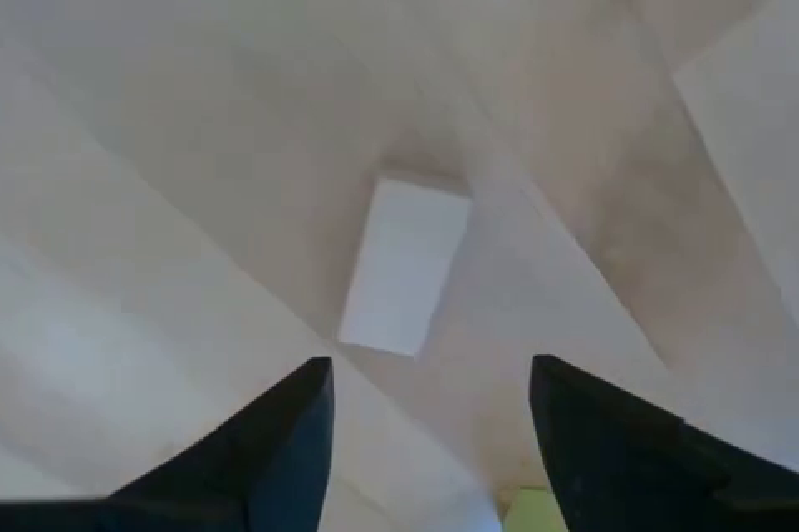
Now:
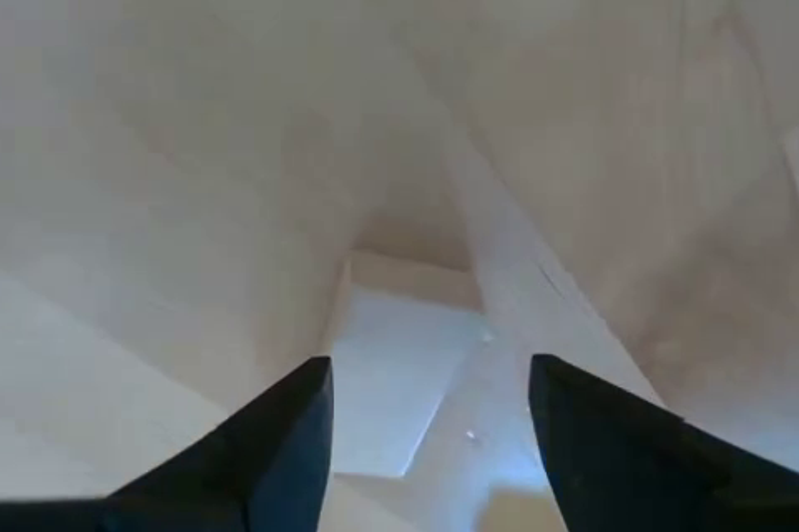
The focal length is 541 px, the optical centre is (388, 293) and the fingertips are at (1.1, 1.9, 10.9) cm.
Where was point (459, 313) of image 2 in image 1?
[457, 214]
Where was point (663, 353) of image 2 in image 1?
[614, 257]
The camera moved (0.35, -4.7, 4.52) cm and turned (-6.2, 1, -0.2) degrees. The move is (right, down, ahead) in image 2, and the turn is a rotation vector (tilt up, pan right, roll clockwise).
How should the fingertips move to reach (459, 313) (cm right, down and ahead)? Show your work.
In image 1: (457, 214)
Lens distortion: small
With the camera's turn undone = (457, 214) rotated by (6.2, -1, 0.2) degrees = (449, 153)
Disparity in y = 153 - 313 = -160 px
Pixels from centre = 153 - 293 = -140 px
Depth = (focal length * move down - pixels from centre * move ahead) / disparity = (541 * (-4.7) - (-140) * 4.52) / (-160) = (-2542.7 - (-632.8)) / (-160) = -1909.9 / (-160) = 11.9 cm
Right of the camera = (x - centre x) * depth / focal length = (459 - 388) * 11.9 / 541 = 1.6 cm
Down from the camera = (y - centre y) * depth / focal length = (313 - 293) * 11.9 / 541 = 0.4 cm
From the fingertips = (right, down, depth) - fingertips = (1.6, 0.4, 11.9) - (1.1, 1.9, 10.9) = (0.5, -1.5, 1.0) cm
Between the fingers? maybe
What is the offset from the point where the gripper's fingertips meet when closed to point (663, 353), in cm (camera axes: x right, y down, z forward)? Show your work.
In image 1: (614, 257)
Lens distortion: small
With the camera's turn undone = (614, 257) rotated by (6.2, -1, 0.2) degrees = (606, 199)
Disparity in y = 199 - 353 = -154 px
Pixels from centre = 199 - 293 = -94 px
Depth = (focal length * move down - pixels from centre * move ahead) / disparity = (541 * (-4.7) - (-94) * 4.52) / (-154) = (-2542.7 - (-424.88)) / (-154) = -2117.82 / (-154) = 13.8 cm
Right of the camera = (x - centre x) * depth / focal length = (663 - 388) * 13.8 / 541 = 7.0 cm
Down from the camera = (y - centre y) * depth / focal length = (353 - 293) * 13.8 / 541 = 1.5 cm
From the fingertips = (right, down, depth) - fingertips = (7.0, 1.5, 13.8) - (1.1, 1.9, 10.9) = (5.9, -0.4, 2.9) cm
Between the fingers? no
